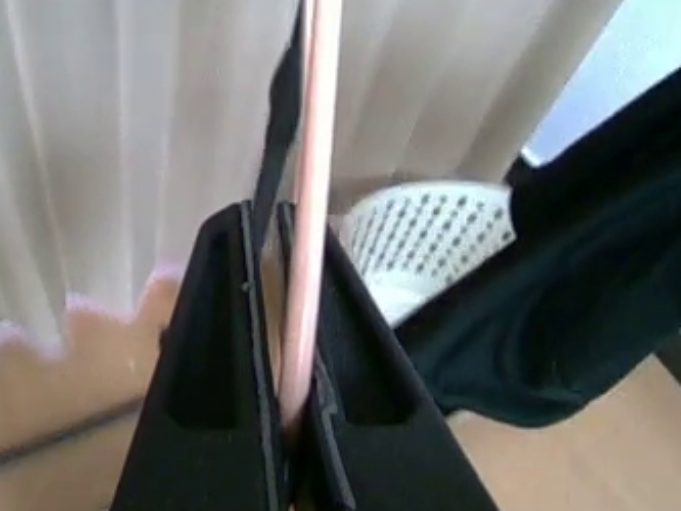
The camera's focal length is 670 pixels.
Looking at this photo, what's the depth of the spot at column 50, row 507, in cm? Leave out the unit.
105.6
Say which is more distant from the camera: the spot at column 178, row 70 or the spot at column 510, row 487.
spot at column 510, row 487
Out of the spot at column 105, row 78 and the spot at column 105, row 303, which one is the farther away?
spot at column 105, row 303
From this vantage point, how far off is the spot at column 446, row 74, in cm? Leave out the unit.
110.5
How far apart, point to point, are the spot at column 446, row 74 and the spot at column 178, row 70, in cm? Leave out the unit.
46.0
